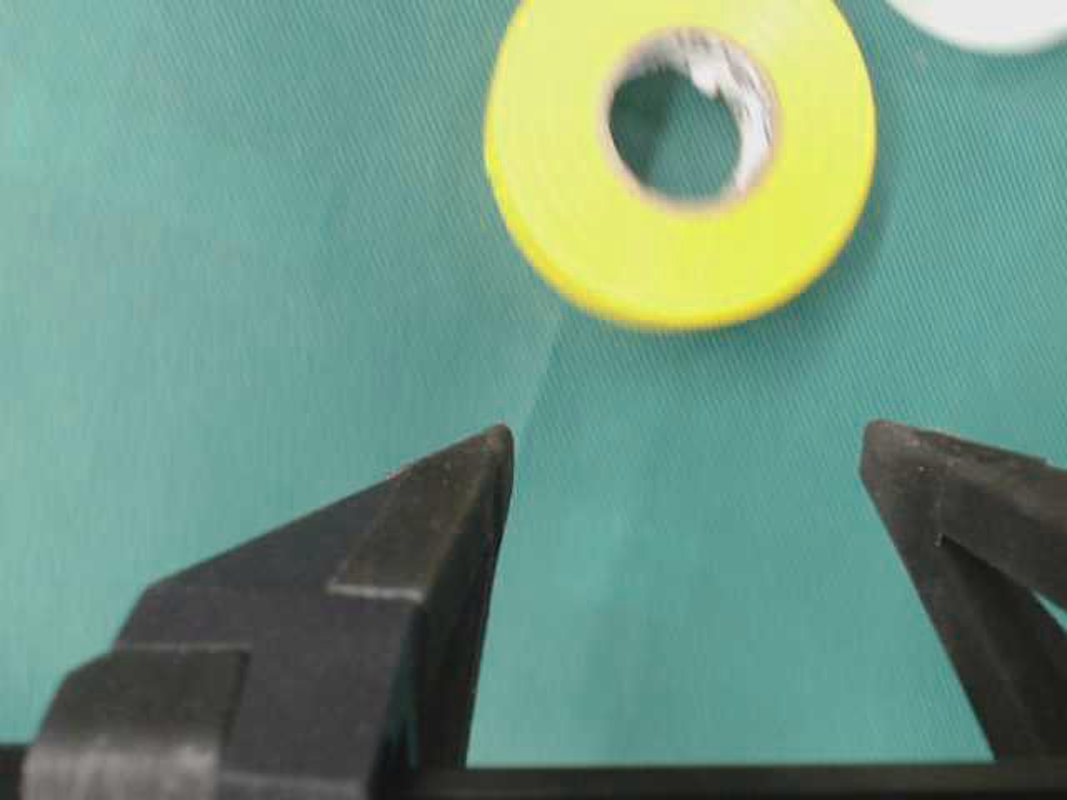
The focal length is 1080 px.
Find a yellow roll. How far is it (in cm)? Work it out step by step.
Location: (646, 259)
Opposite edges: (487, 165), (874, 165)
Size in the image = 874 - 487 = 387 px
True size ≈ 7.5 cm
Distance = focal length × true size / size in the image = 1080 × 7.5 / 387 = 20.9 cm
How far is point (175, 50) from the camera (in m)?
0.212
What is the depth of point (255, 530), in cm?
21.1
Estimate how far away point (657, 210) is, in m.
0.204
